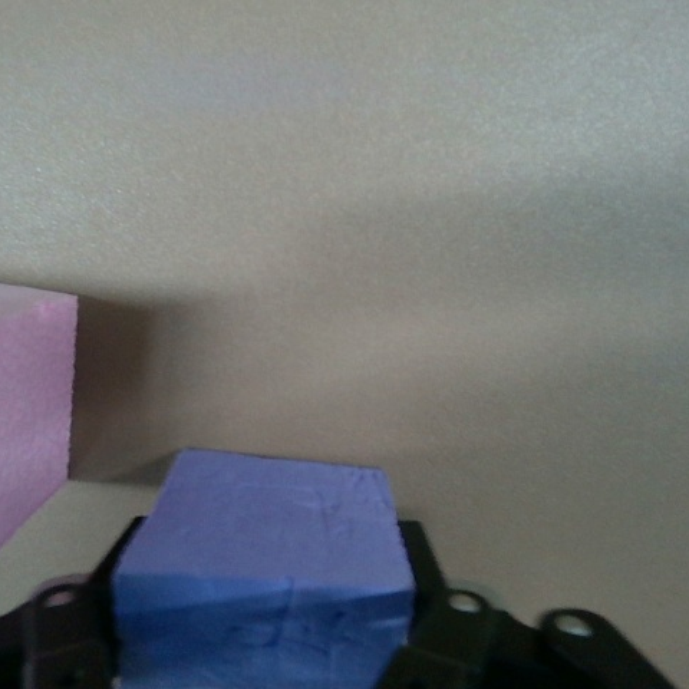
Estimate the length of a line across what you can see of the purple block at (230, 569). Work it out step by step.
True size ≈ 6.1 cm
Edges: (116, 569), (409, 569)
Size in the image = 409 − 116 = 293 px
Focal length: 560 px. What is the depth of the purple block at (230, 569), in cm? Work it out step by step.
Distance = focal length × true size ÷ size in the image = 560 × 6.1 ÷ 293 = 11.7 cm
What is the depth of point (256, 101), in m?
0.15
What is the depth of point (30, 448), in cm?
14.5
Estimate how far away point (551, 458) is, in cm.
16.8
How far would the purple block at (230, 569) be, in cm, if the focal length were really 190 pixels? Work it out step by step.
Distance = focal length × true size ÷ size in the image = 190 × 6.1 ÷ 293 = 4.0 cm
